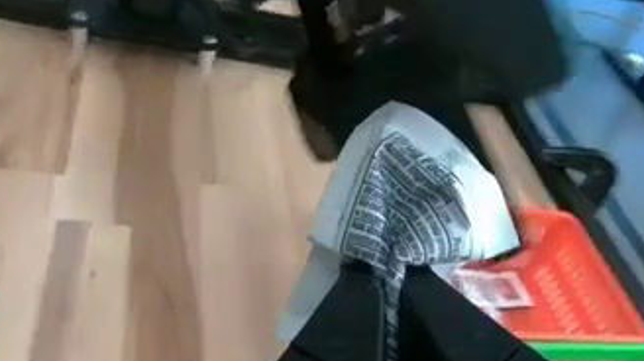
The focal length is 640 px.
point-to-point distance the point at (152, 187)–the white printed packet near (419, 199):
0.35 m.
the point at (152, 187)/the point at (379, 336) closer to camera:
The point at (379, 336).
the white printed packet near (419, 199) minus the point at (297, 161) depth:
-0.39 m.
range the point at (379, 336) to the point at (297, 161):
0.43 m.
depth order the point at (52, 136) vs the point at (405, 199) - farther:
The point at (52, 136).
